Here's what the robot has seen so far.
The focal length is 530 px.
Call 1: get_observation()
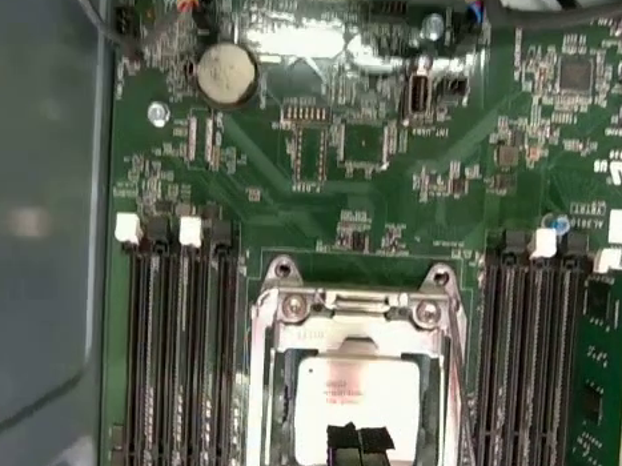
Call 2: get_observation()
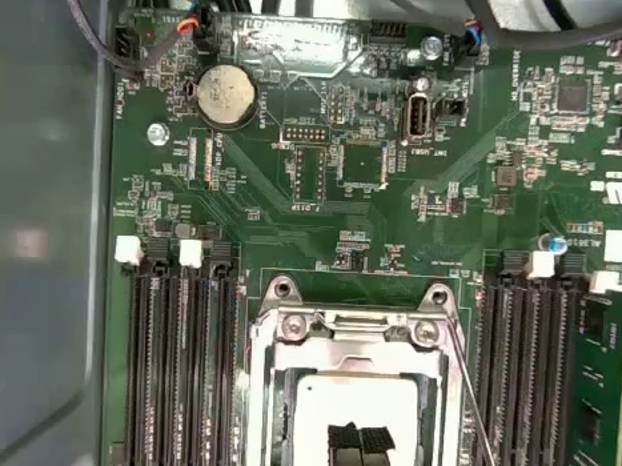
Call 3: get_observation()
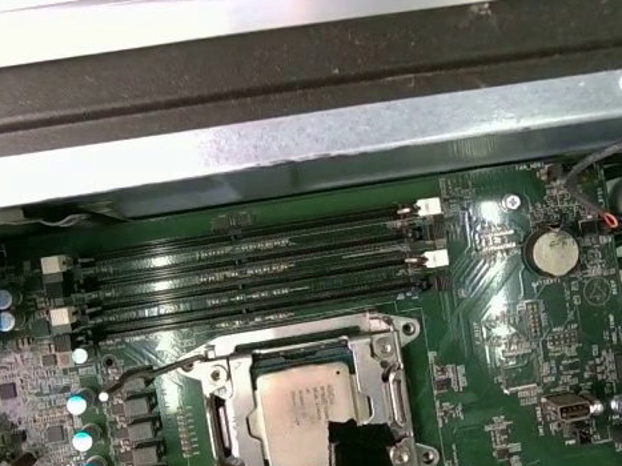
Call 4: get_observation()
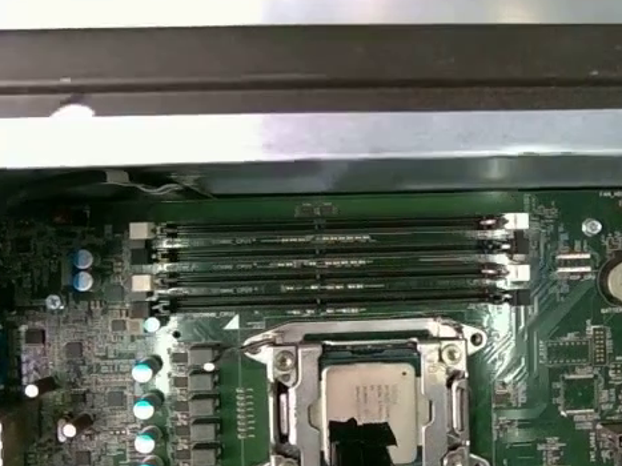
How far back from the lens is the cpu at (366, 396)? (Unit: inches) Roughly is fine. 8 inches.
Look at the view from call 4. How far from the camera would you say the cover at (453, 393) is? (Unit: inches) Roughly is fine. 8 inches.
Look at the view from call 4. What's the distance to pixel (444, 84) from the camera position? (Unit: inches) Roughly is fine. 3 inches.
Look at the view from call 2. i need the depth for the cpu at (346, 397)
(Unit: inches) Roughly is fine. 7 inches.
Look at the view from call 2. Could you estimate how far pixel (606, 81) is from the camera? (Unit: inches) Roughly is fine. 7 inches.
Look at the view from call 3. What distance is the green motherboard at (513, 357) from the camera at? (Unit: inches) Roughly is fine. 9 inches.
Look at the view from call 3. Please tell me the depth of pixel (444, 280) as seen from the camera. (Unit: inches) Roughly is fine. 9 inches.
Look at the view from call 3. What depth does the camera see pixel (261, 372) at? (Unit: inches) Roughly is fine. 9 inches.
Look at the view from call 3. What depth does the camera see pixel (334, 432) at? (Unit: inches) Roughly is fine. 6 inches.
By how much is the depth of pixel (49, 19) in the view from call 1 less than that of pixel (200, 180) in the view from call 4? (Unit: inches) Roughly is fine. 2 inches.
